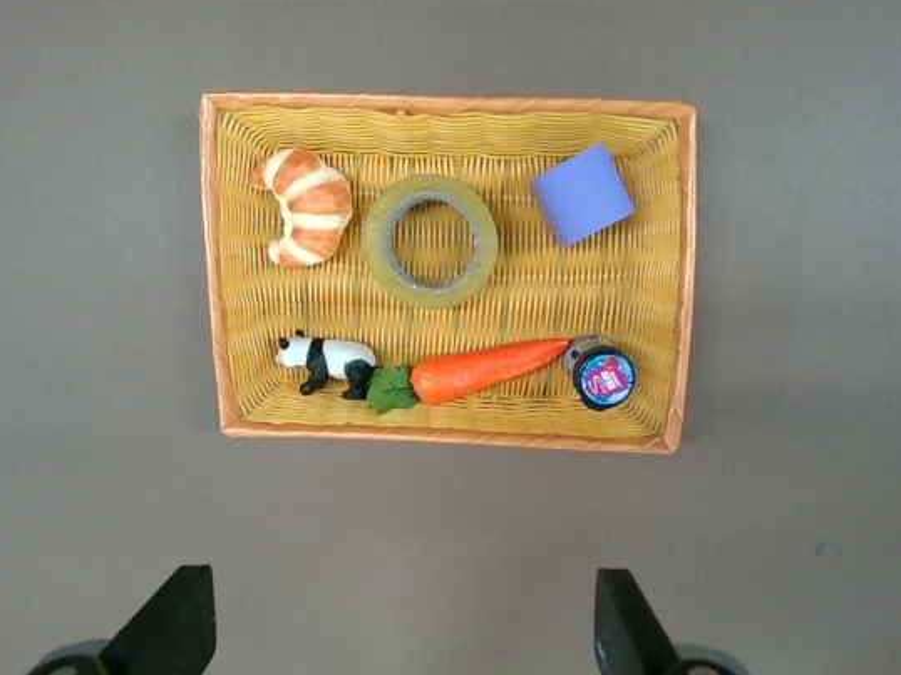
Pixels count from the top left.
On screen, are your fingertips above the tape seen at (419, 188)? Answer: no
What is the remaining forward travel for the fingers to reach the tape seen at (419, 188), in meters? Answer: 0.385
